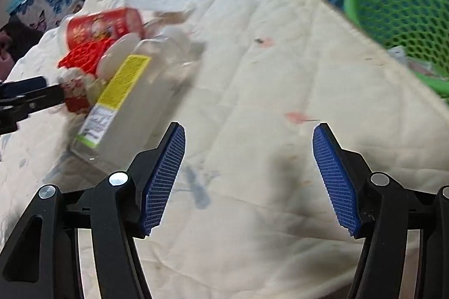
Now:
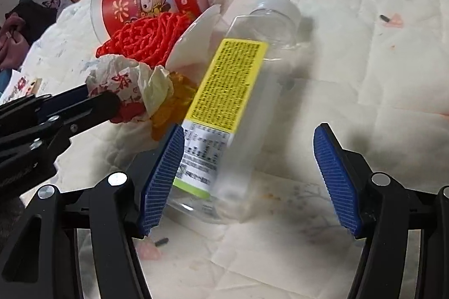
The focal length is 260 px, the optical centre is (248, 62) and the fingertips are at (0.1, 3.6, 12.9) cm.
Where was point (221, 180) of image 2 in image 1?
[105, 138]
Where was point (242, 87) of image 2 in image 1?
[128, 84]
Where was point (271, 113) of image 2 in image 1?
[160, 108]
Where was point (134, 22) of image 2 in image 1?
[84, 44]
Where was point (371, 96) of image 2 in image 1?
[229, 99]
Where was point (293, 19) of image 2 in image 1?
[182, 43]
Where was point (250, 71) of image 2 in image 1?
[135, 74]
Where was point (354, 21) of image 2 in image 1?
[234, 44]
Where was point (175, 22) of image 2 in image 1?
[109, 44]
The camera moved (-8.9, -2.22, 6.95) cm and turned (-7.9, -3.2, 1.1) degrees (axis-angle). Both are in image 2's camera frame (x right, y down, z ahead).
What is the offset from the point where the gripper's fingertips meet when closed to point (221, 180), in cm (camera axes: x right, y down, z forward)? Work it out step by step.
In image 1: (105, 138)
Lens distortion: too large to triangulate
Estimated depth ≈ 12.0 cm
Right of the camera ≈ -1.3 cm
Down from the camera ≈ 6.0 cm
From the fingertips = (right, down, depth) − fingertips = (-1.3, 6.0, 12.0) − (0.1, 3.6, 12.9) = (-1.4, 2.4, -0.9) cm
Would closing now pinch that exact spot? no
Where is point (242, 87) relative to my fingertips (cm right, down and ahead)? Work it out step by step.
In image 1: (128, 84)
Lens distortion: too large to triangulate
Estimated depth ≈ 14.5 cm
Right of the camera = (x − centre x) × depth / focal length = (242 − 248) × 14.5 / 260 = -0.3 cm
Down from the camera = (y − centre y) × depth / focal length = (87 − 62) × 14.5 / 260 = 1.4 cm
From the fingertips = (right, down, depth) − fingertips = (-0.3, 1.4, 14.5) − (0.1, 3.6, 12.9) = (-0.4, -2.2, 1.6) cm
Would closing now pinch that exact spot? no
